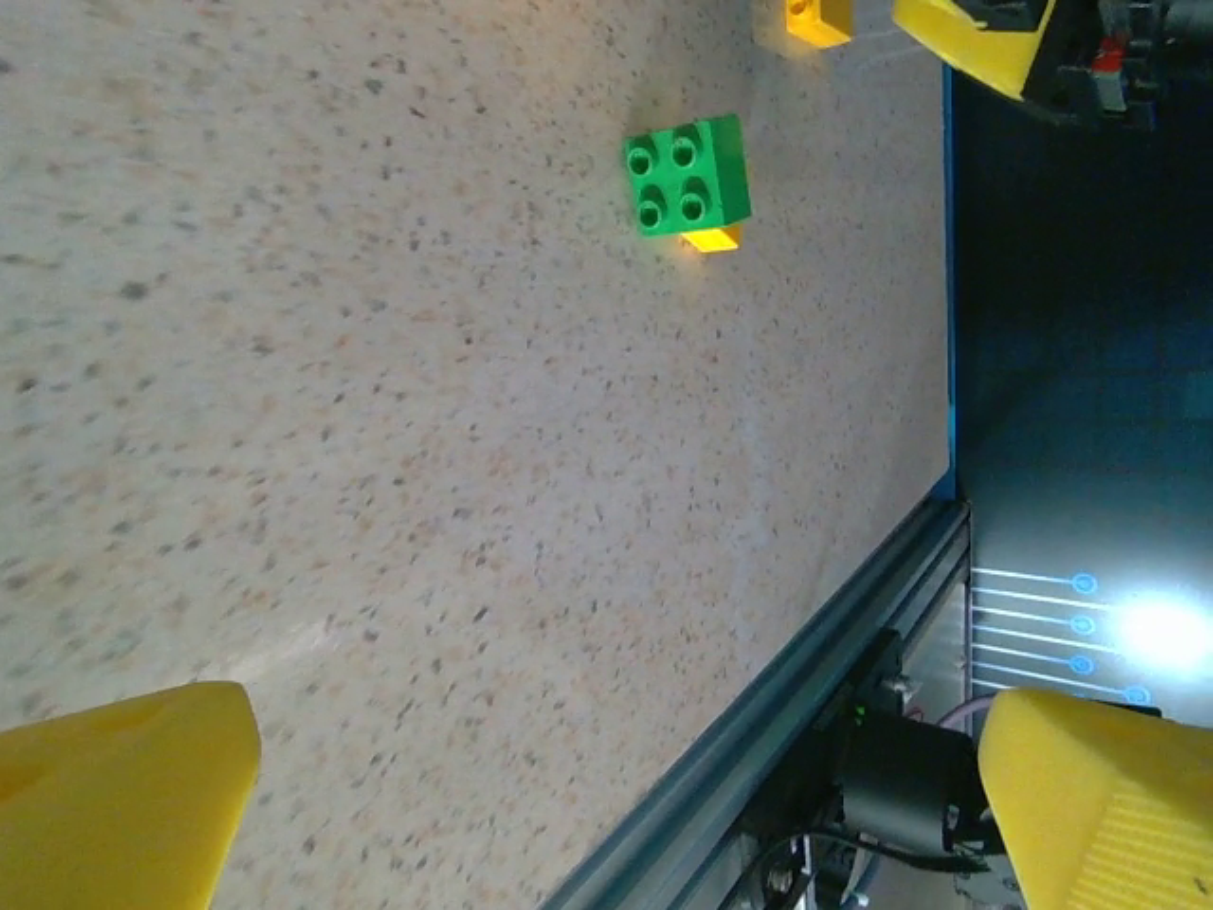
1. I'd like to know the width of the green brick seen at column 685, row 169.
a. 3.6 cm b. 1.7 cm c. 0.4 cm d. 0.8 cm
a
2. Where along the depth axis is the green brick seen at column 685, row 169, counting from the camera?
a. 13.9 cm b. 8.6 cm c. 22.3 cm
c
